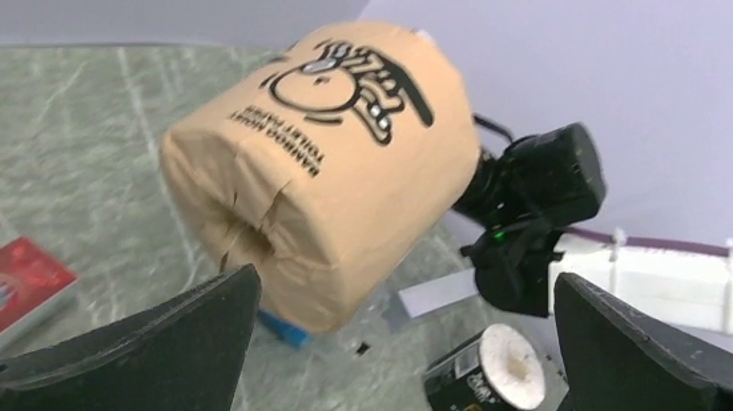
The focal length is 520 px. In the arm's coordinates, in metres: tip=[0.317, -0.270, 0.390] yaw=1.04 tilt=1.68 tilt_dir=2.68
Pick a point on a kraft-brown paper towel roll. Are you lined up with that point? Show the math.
Kraft-brown paper towel roll: at (311, 173)
Where the gripper would land, going straight down: below the image
Error right in the image ≈ -0.029 m
Error up in the image ≈ 0.044 m
Image right, in the arm's axes = (cos(yaw), sin(yaw)) = (cos(1.04), sin(1.04)) = (0.506, 0.862)
Image up, in the arm's axes = (-sin(yaw), cos(yaw)) = (-0.862, 0.506)
Move = error right · image right + error up · image up = -0.029 · (0.506, 0.862) + 0.044 · (-0.862, 0.506) = (-0.053, -0.003) m
Target = tip + move = (0.317, -0.270) + (-0.053, -0.003) = (0.264, -0.273) m
Length of the move = √((-0.053)² + (-0.003)²) = 0.053 m
Lined up (within 0.02 m)? 0.053 ≥ 0.02, so no
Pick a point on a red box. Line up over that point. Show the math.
Red box: at (36, 283)
Where the gripper would land, going straight down: below the image
Error right in the image ≈ -0.126 m
Error up in the image ≈ 0.155 m
Image right, in the arm's axes = (cos(yaw), sin(yaw)) = (cos(1.04), sin(1.04)) = (0.506, 0.862)
Image up, in the arm's axes = (-sin(yaw), cos(yaw)) = (-0.862, 0.506)
Move = error right · image right + error up · image up = -0.126 · (0.506, 0.862) + 0.155 · (-0.862, 0.506) = (-0.197, -0.030) m
Target = tip + move = (0.317, -0.270) + (-0.197, -0.030) = (0.120, -0.300) m
Length of the move = √((-0.197)² + (-0.030)²) = 0.199 m
Lined up already (within 0.02 m)? 0.199 ≥ 0.02, so no
